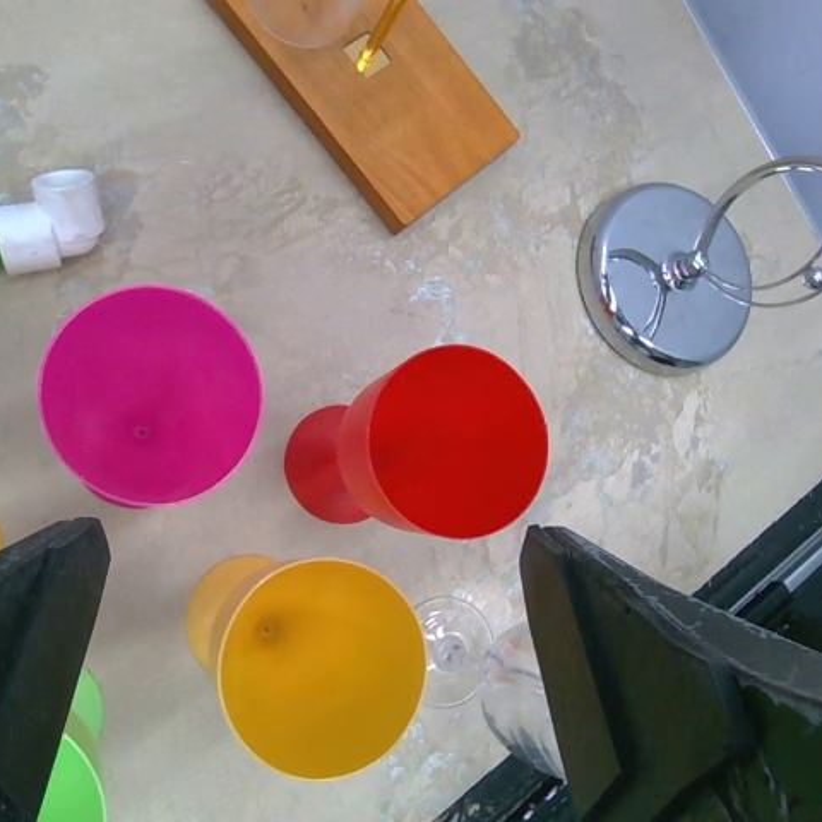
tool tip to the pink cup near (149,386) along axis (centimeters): 17
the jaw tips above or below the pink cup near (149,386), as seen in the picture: below
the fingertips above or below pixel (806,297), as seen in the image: below
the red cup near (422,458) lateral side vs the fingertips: right
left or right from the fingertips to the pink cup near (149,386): left
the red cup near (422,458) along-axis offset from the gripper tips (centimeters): 16
